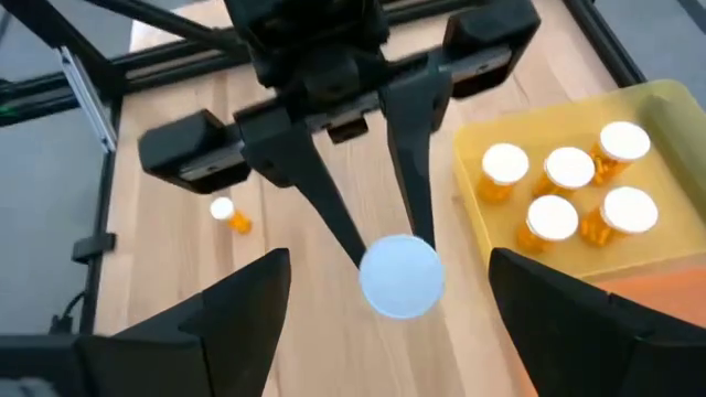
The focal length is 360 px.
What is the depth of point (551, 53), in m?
0.502
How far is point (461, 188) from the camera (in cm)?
42.5
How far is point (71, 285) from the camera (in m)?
0.459
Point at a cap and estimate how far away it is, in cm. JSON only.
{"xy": [400, 277], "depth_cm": 10.9}
